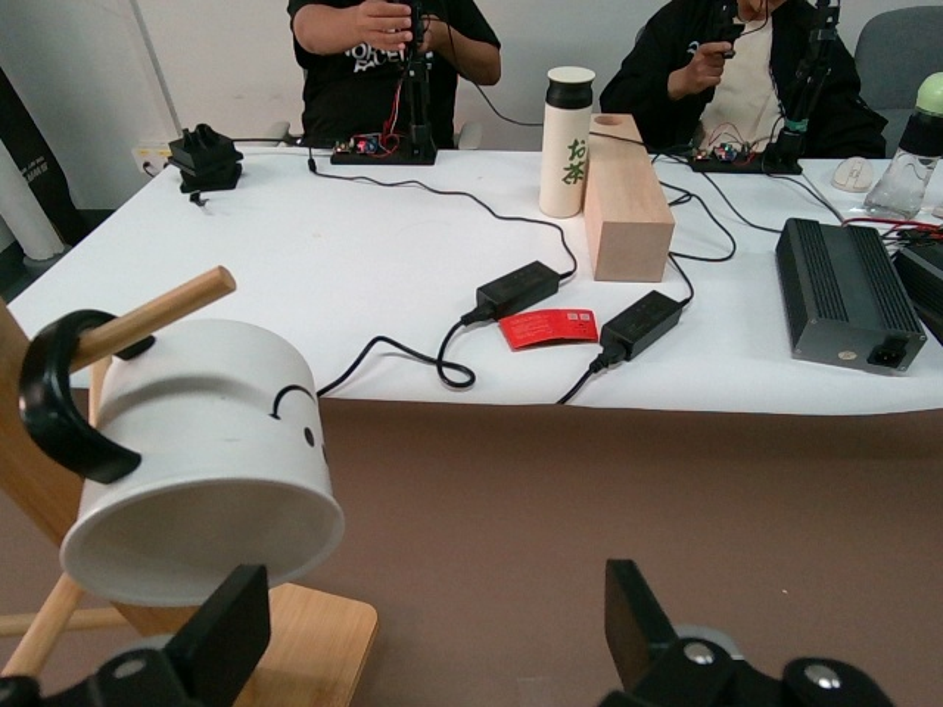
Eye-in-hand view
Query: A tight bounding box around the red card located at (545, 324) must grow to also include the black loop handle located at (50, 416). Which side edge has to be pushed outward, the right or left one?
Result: left
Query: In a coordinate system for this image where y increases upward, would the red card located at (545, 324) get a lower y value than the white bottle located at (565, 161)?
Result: yes
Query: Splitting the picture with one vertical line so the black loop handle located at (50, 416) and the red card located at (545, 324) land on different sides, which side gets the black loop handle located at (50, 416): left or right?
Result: left
